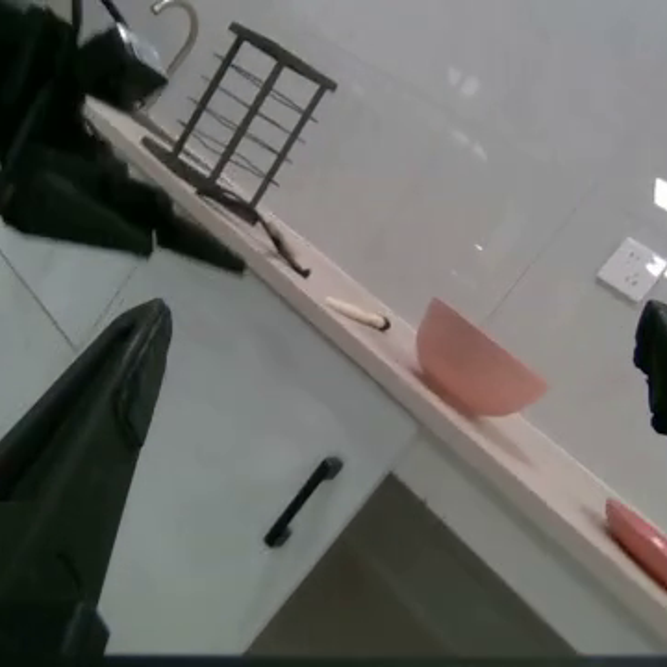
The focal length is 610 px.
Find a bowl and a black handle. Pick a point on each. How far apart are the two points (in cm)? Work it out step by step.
Bowl: pixel (473, 373), depth ≈ 54.1 cm
Black handle: pixel (328, 465), depth ≈ 52.5 cm
Offset across the image ≈ 15.0 cm
Depth offset = 54.1 − 52.5 = 1.6 cm
Total distance = √(offset across the image² + depth offset²) = √(15.0² + 1.6²) = 15.1 cm
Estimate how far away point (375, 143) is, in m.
1.28
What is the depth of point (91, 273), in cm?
73.8
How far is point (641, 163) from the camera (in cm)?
102.7
